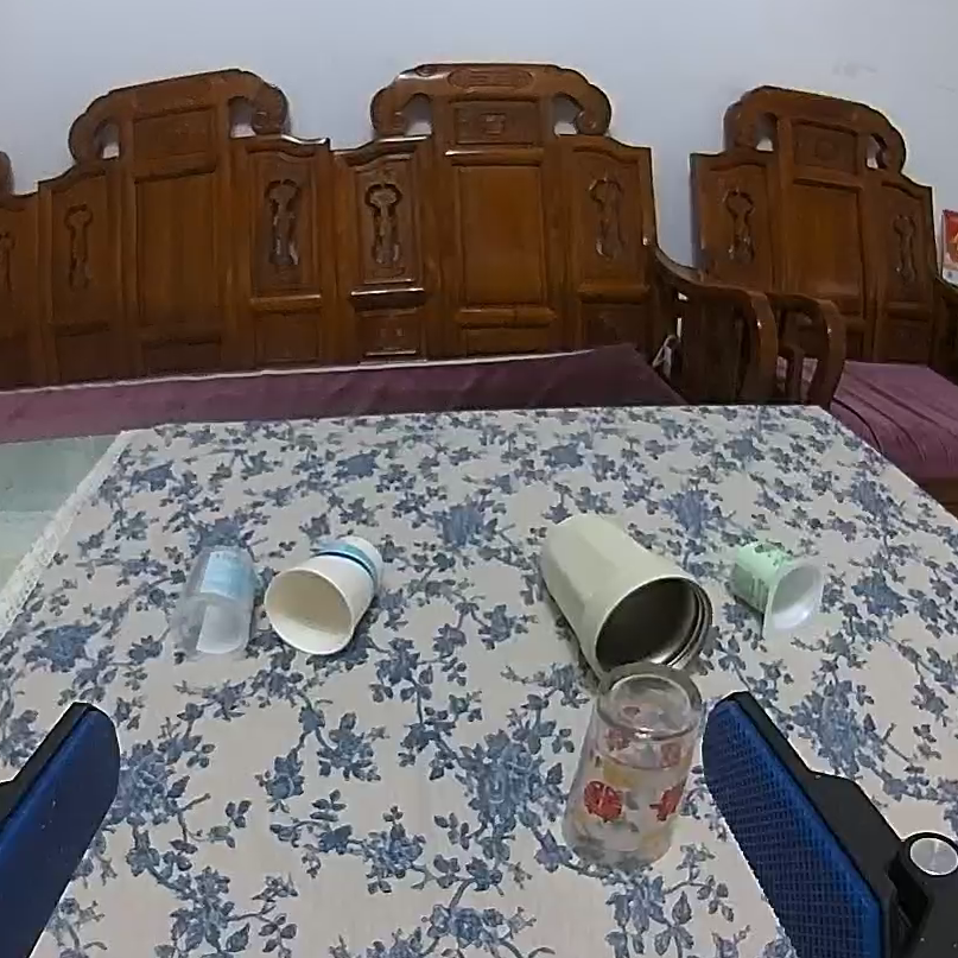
**Question:** Is the white paper cup near column 323, row 596 too wide to fit between the fingers when they open to 19 centimetres?
[A] Yes [B] No
**Answer:** B

**Question:** So in this shot, is the small green cup near column 778, row 584 right or left of the cream steel-lined tumbler?
[A] right [B] left
**Answer:** A

**Question:** Assuming the camera doesn't move, which way should the white paper cup near column 323, row 596 be pushed sideways so it sits in the horizontal centre of the image?
[A] left [B] right
**Answer:** B

